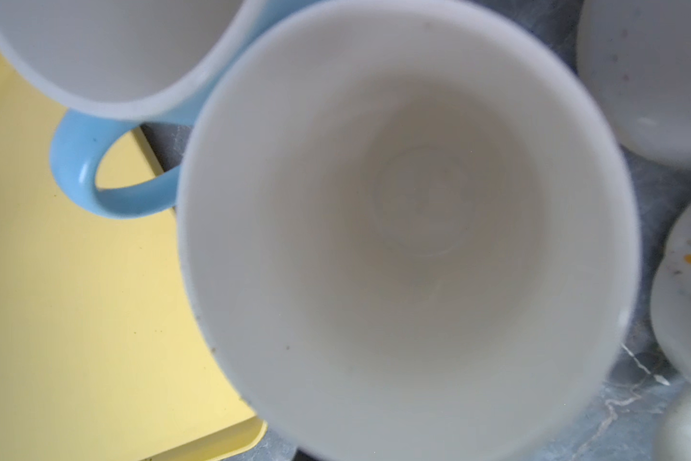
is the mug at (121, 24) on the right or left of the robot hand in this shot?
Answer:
Left.
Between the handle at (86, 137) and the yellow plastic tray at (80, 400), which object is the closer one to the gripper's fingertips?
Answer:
The handle.
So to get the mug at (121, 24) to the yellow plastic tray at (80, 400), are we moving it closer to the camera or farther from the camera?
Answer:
Farther.
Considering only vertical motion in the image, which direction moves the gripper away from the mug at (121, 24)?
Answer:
Down.
